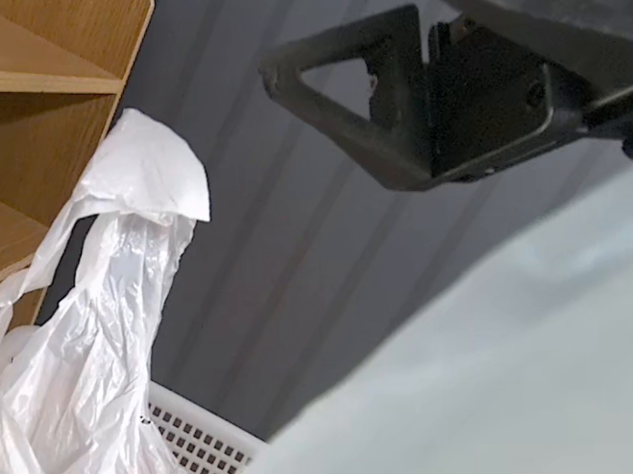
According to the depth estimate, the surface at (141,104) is 0.648 metres from the camera.
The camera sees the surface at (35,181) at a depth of 0.606 metres.
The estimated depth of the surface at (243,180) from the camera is 0.661 metres.
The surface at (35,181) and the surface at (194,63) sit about 0.186 metres from each other.
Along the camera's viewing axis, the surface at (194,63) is 0.642 metres out.
